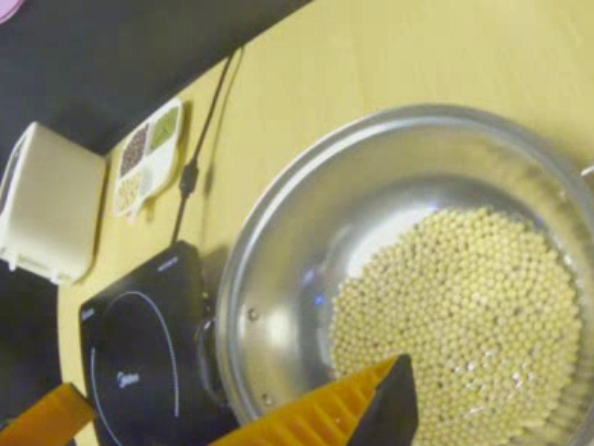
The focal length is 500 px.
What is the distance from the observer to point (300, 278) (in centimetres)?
37.6

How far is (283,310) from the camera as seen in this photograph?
1.229 feet

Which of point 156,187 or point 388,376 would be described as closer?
point 388,376

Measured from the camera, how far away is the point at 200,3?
0.592m

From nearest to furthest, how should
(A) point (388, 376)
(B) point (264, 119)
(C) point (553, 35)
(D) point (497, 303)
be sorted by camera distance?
(A) point (388, 376) < (D) point (497, 303) < (C) point (553, 35) < (B) point (264, 119)

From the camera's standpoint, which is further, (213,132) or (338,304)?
(213,132)

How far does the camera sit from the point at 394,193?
338 mm

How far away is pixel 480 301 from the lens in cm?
29.2

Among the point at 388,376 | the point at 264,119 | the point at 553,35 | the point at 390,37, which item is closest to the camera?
the point at 388,376

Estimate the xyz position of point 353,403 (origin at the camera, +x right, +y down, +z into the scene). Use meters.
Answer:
(0.011, 0.056, 0.128)

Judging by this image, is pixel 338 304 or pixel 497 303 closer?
pixel 497 303

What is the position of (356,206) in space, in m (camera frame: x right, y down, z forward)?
(0.043, -0.013, 0.353)

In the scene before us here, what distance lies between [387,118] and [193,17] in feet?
1.438

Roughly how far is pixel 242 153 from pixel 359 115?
16.4 centimetres

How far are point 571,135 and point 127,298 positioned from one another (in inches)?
18.44

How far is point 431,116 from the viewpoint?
27.5cm

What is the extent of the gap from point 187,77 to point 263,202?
0.436 metres

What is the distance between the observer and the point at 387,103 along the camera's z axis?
42.2cm

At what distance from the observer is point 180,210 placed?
1.779 ft

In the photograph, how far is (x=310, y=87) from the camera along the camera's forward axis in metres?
0.511

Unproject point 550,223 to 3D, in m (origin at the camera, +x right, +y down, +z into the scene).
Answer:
(0.145, 0.002, 0.254)

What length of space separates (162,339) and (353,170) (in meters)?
0.269

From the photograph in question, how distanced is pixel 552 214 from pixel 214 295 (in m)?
0.346
